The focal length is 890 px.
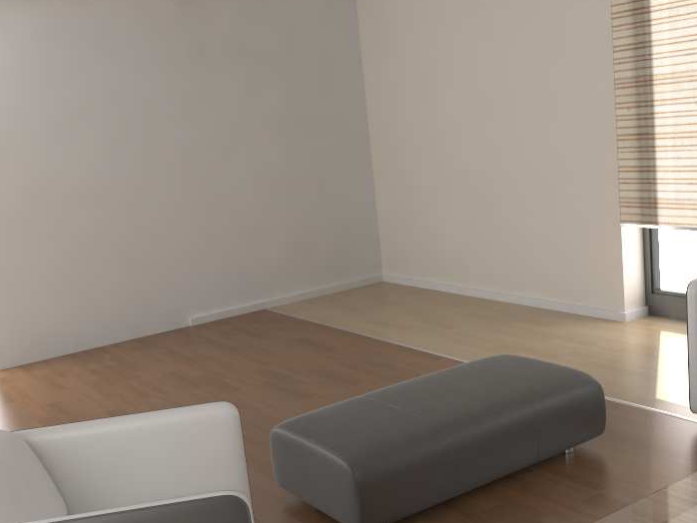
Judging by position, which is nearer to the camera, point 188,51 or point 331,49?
point 188,51

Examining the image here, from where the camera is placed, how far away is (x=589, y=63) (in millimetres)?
5671

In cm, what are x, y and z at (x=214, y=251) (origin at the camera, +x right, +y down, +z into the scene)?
(-107, -8, 707)

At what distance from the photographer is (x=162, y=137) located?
676 centimetres

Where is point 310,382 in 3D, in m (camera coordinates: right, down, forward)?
(-0.22, 0.71, 5.16)

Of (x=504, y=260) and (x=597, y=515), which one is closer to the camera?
(x=597, y=515)

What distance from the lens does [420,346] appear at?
18.6 feet

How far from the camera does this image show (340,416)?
11.5ft

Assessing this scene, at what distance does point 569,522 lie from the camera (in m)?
3.15

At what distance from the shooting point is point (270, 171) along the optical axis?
7289 millimetres

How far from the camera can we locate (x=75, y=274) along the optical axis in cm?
647

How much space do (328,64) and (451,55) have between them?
124 centimetres

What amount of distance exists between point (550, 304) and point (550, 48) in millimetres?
1766

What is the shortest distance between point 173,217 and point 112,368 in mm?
1422

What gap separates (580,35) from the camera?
5.69 m

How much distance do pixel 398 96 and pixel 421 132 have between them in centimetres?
40

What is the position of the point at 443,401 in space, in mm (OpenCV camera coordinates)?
(382, 562, 3531)

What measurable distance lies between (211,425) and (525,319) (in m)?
3.70

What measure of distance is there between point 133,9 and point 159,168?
117cm

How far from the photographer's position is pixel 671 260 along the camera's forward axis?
570 cm

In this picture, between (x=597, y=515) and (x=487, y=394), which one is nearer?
(x=597, y=515)

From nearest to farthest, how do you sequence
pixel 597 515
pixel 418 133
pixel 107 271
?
pixel 597 515 → pixel 107 271 → pixel 418 133

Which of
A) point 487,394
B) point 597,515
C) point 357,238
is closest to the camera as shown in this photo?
point 597,515
